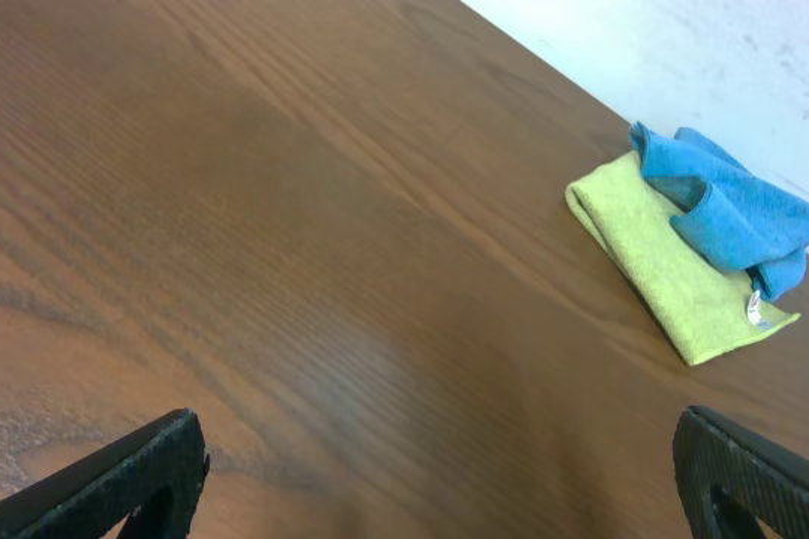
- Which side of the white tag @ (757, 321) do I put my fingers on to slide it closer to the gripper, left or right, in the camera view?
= right
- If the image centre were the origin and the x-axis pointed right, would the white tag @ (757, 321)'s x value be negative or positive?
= positive
